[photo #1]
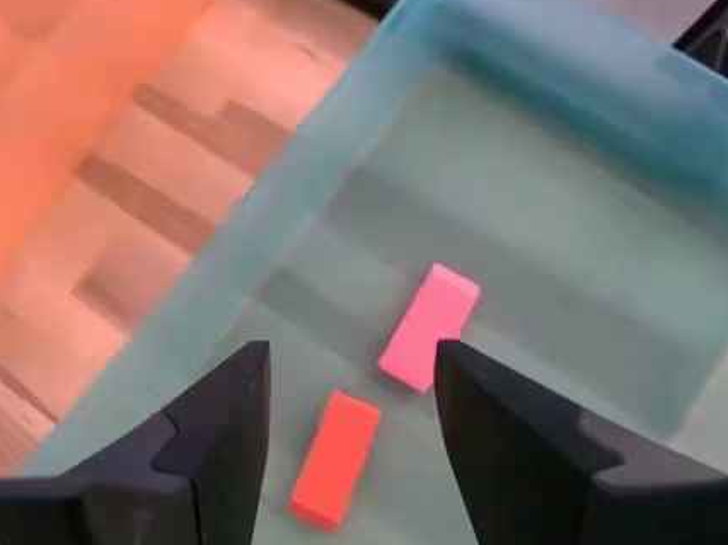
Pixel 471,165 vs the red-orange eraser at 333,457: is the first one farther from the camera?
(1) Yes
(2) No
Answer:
(1) Yes
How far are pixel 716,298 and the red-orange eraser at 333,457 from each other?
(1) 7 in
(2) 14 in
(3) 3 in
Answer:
(1) 7 in
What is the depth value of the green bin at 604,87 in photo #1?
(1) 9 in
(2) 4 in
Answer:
(1) 9 in
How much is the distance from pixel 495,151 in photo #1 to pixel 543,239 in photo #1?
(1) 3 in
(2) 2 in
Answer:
(2) 2 in
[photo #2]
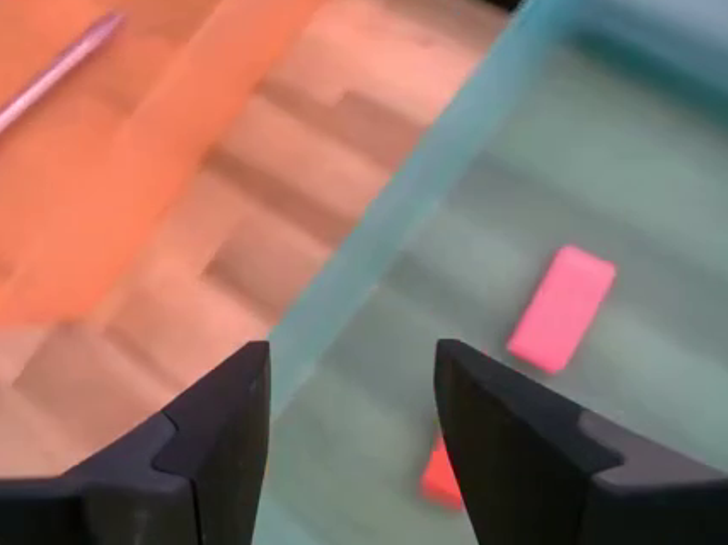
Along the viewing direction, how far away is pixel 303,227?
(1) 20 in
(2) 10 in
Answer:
(2) 10 in
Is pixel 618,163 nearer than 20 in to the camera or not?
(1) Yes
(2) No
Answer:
(1) Yes
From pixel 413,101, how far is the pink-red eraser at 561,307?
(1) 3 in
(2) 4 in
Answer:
(2) 4 in
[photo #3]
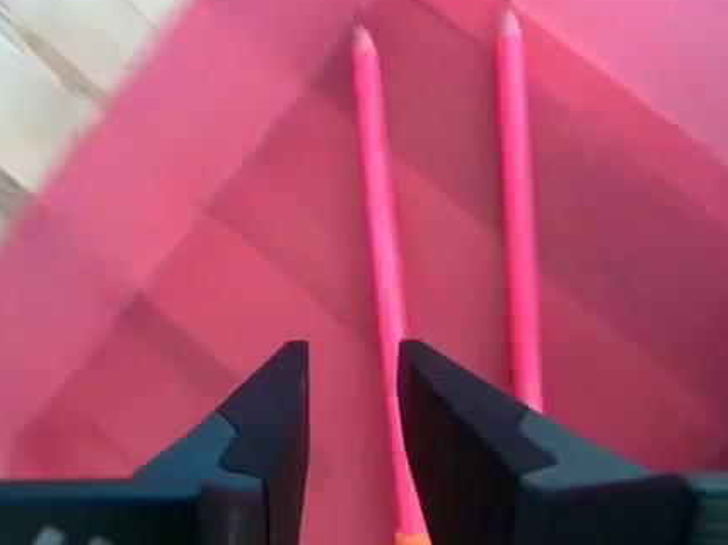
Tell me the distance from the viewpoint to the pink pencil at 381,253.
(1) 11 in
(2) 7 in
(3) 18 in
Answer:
(2) 7 in
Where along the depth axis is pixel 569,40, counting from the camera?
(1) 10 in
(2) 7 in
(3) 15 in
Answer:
(2) 7 in
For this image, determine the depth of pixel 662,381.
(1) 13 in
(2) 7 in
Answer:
(2) 7 in
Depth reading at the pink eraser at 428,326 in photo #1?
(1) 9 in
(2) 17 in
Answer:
(1) 9 in
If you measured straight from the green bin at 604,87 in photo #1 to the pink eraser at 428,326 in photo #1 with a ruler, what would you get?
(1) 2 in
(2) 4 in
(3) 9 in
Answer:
(2) 4 in
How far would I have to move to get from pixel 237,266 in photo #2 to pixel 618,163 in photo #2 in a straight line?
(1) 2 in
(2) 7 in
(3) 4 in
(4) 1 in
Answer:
(2) 7 in
